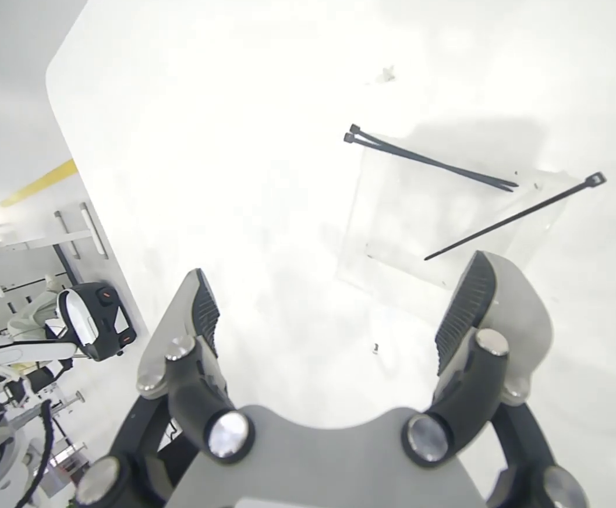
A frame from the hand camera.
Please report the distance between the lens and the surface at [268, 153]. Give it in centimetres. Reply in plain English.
The surface at [268, 153] has a depth from the camera of 22.4 centimetres.
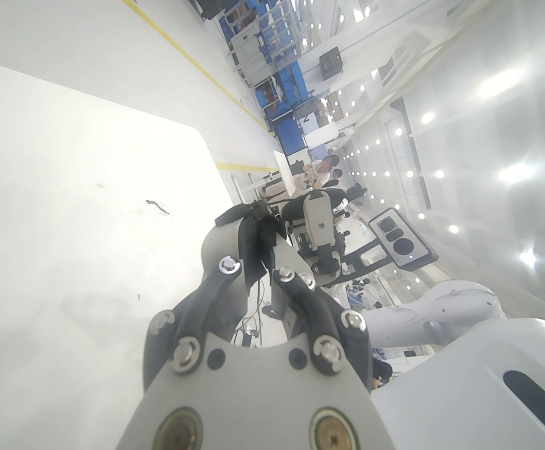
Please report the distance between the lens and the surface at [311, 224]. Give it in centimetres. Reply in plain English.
The surface at [311, 224] has a depth from the camera of 16.2 centimetres.
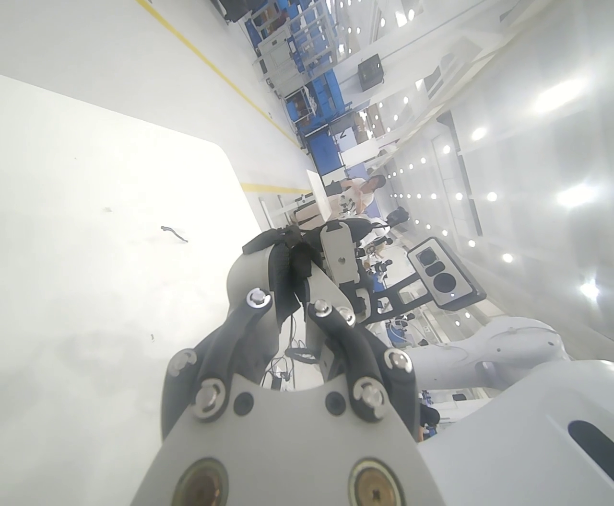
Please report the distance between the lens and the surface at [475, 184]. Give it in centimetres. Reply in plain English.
The surface at [475, 184] has a depth from the camera of 648.6 centimetres.
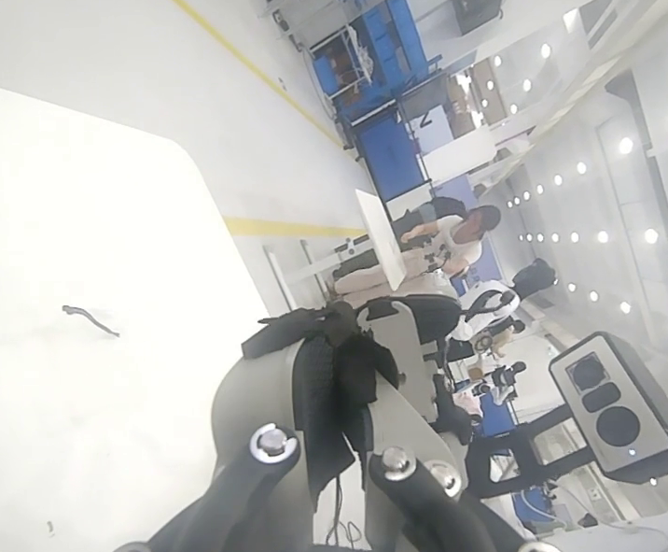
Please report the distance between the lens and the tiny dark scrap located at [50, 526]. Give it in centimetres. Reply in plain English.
The tiny dark scrap located at [50, 526] has a depth from the camera of 29.5 centimetres.
